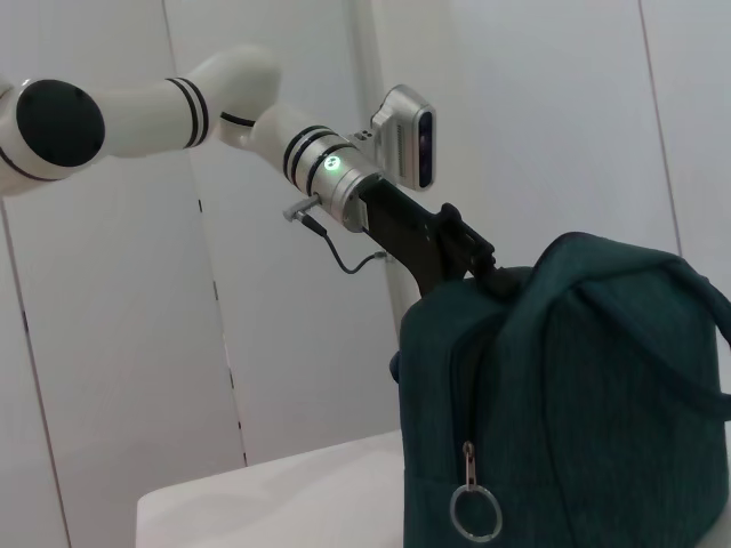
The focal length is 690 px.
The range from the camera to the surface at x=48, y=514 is 44.9 in.
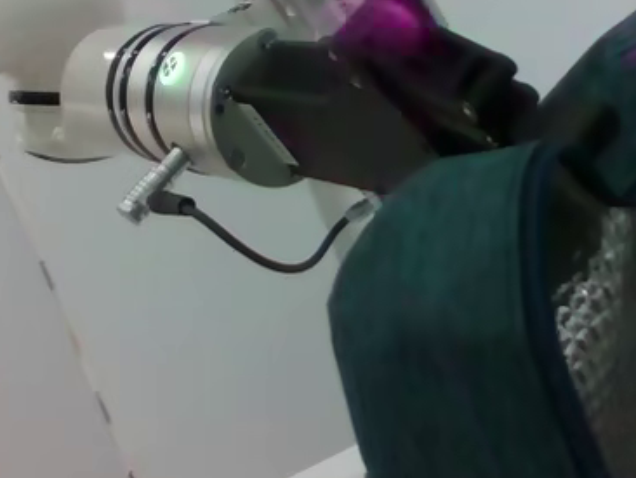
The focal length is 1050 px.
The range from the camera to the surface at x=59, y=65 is 19.2 in.
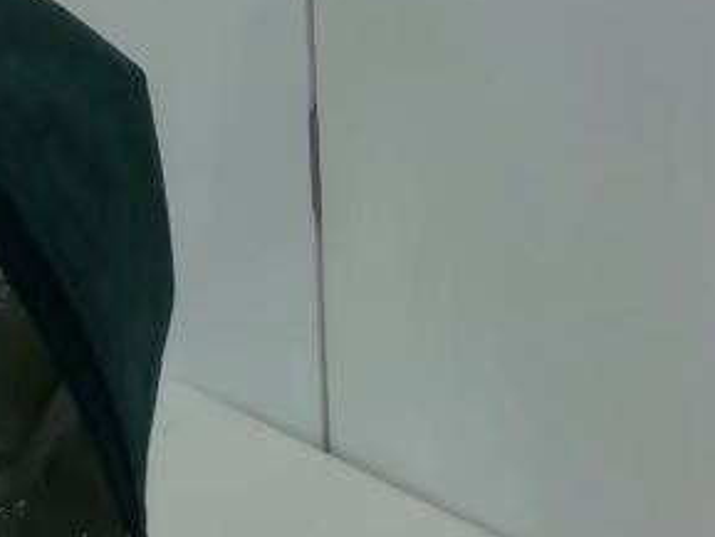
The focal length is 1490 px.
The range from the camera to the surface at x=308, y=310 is 21.7 in.
